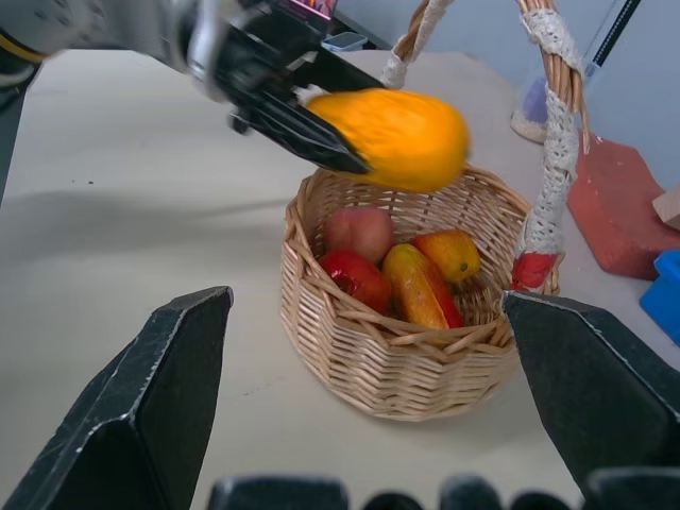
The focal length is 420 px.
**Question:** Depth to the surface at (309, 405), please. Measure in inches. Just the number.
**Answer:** 11.1

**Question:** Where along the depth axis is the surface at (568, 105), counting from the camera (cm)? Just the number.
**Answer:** 17.2

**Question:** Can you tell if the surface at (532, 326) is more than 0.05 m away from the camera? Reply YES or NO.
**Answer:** YES.

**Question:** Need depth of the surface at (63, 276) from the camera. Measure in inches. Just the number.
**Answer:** 12.5

